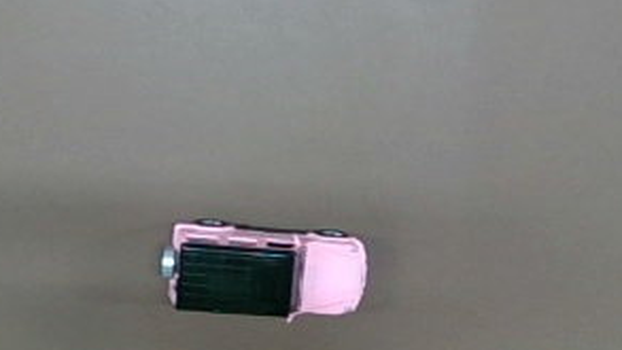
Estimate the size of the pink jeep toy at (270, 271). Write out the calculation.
Actual size ≈ 13.3 cm
Opposite edges: (161, 262), (366, 280)
Size in pixels = √((366 − 161)² + (280 − 262)²) = 206 px
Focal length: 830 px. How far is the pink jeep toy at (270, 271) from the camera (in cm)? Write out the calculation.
Depth = focal length × actual size / size in pixels = 830 × 13.3 / 206 = 53.6 cm
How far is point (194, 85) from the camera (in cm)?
54.4
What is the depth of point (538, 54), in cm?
55.8
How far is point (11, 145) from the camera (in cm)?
53.8
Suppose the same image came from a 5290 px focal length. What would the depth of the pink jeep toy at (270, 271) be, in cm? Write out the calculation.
Depth = focal length × actual size / size in pixels = 5290 × 13.3 / 206 = 341.5 cm
